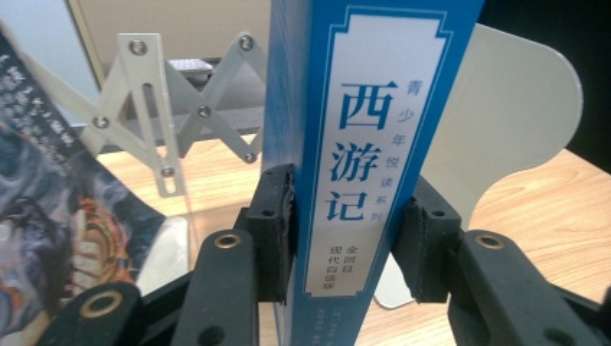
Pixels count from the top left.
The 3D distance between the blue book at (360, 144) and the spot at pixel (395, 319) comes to 19 cm.
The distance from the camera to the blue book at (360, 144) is 7 cm.
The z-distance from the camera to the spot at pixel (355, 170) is 7 cm.
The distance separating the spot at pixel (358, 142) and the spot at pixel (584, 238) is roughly 35 cm.
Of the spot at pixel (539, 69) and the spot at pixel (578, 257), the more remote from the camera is the spot at pixel (578, 257).
